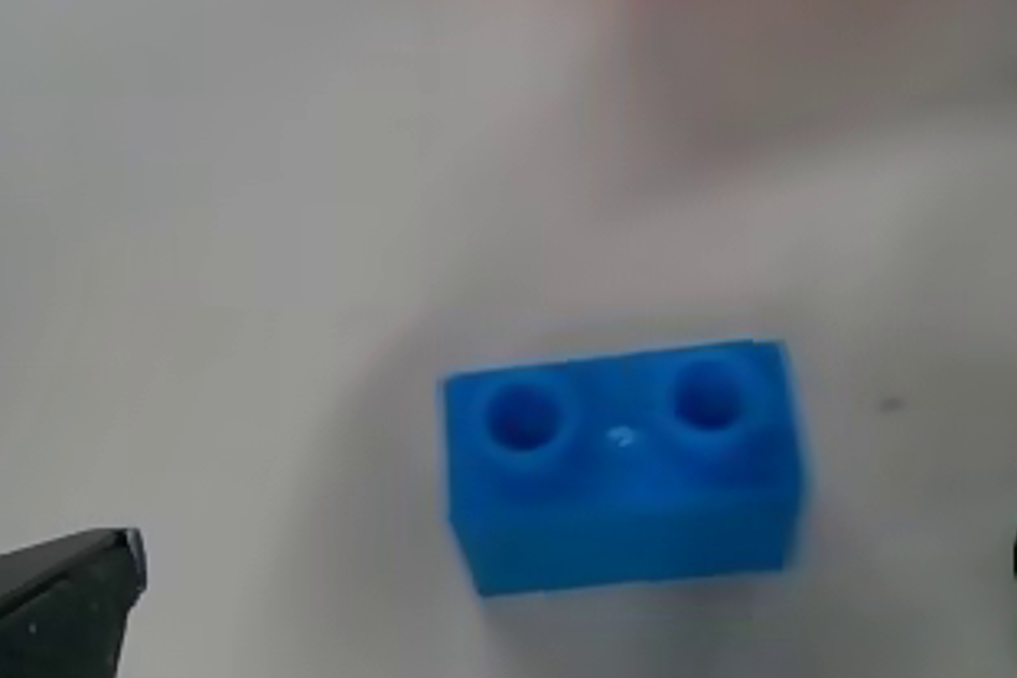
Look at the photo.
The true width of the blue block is 3.0 cm.
